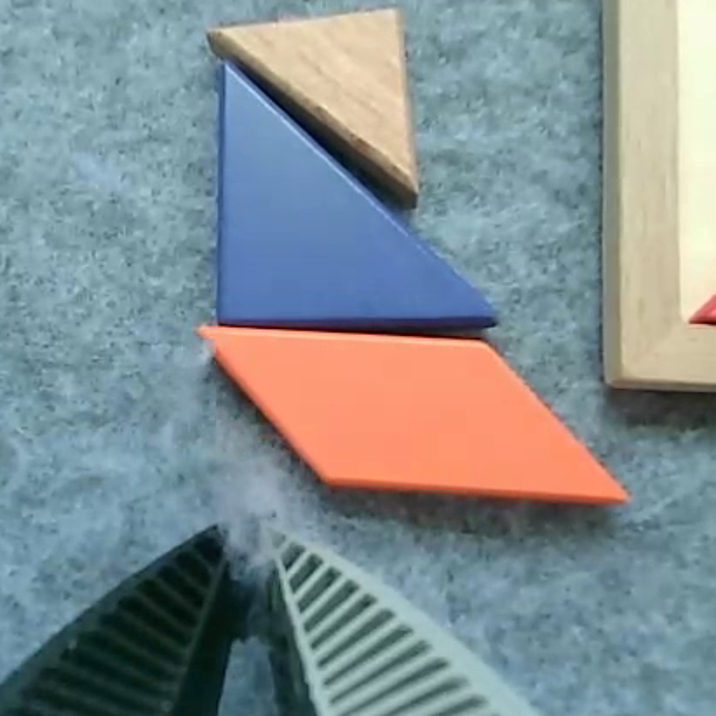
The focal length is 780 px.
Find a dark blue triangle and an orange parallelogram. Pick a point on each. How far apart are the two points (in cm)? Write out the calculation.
Dark blue triangle: at (310, 232), depth ≈ 13.1 cm
Orange parallelogram: at (413, 417), depth ≈ 12.5 cm
Gap across the image ≈ 3.5 cm
Depth gap = 13.1 − 12.5 = 0.6 cm
Distance = √(gap across the image² + depth gap²) = √(3.5² + 0.6²) = 3.6 cm
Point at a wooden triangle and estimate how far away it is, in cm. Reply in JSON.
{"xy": [337, 74], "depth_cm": 13.3}
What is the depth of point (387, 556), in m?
0.132
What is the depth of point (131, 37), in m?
0.146
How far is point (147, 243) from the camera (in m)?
0.141
